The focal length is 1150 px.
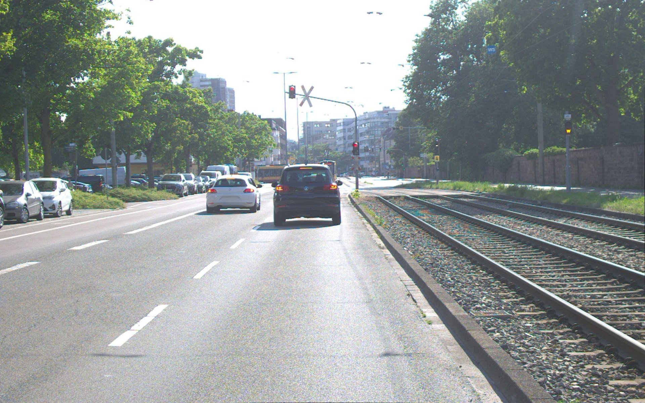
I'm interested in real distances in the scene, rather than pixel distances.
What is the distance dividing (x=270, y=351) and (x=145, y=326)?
2.03 m

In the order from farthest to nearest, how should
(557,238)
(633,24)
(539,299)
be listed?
(633,24), (557,238), (539,299)

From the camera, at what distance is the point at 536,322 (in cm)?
1073

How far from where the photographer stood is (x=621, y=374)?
807cm

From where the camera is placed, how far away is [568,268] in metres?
16.4

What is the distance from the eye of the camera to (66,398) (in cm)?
747

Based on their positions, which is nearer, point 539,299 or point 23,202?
point 539,299

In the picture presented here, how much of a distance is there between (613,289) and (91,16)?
36.5m

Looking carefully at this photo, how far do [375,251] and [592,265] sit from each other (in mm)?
4183

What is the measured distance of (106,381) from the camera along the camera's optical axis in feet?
26.3

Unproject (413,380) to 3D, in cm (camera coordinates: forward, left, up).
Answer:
(798, -64, -126)

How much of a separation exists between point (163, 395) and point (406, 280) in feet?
24.8

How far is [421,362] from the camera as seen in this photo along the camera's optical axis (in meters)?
8.83

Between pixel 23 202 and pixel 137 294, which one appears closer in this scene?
pixel 137 294

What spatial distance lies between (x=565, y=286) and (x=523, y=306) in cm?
223

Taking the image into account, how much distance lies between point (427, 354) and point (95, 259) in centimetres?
1012

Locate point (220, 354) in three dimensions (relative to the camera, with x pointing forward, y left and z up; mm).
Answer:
(9175, 792, -1247)

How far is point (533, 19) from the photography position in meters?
55.2

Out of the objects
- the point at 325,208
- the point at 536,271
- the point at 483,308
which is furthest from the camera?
the point at 325,208

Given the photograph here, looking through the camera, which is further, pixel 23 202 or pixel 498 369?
pixel 23 202

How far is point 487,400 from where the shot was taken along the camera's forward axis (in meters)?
7.37

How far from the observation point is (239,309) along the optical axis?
11.9 m

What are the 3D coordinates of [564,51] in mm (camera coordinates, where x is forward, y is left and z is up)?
(54583, -11577, 6852)
